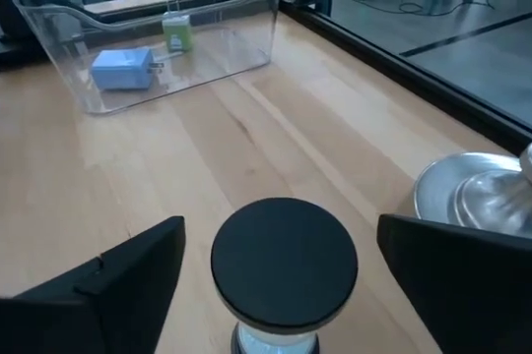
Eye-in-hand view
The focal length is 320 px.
Input: Teleop check: in the wrist view, should I jog up or down to line up with the black-capped sand timer, and how far? Give it in cm. Number only. Use signs: + is down.
Output: 0.4
